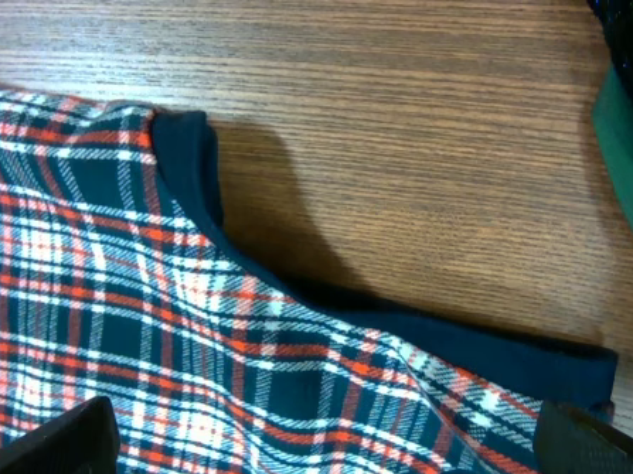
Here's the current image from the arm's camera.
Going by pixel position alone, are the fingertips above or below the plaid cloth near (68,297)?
Below.
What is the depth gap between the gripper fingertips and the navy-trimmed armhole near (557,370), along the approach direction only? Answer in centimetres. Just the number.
5.4
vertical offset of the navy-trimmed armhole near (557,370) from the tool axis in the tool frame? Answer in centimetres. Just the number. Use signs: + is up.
-3.0
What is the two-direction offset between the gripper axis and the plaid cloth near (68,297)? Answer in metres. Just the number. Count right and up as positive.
[-0.124, -0.034]
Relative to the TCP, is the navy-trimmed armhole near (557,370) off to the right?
Yes.
